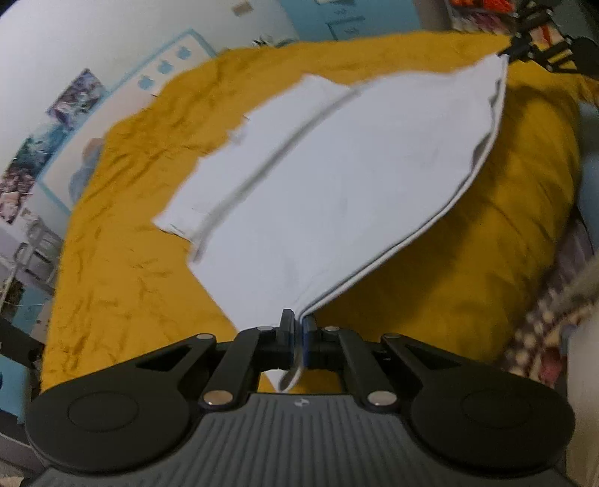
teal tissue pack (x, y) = no teal tissue pack in view
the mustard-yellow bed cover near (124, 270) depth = 0.51 m
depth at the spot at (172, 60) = 1.45 m
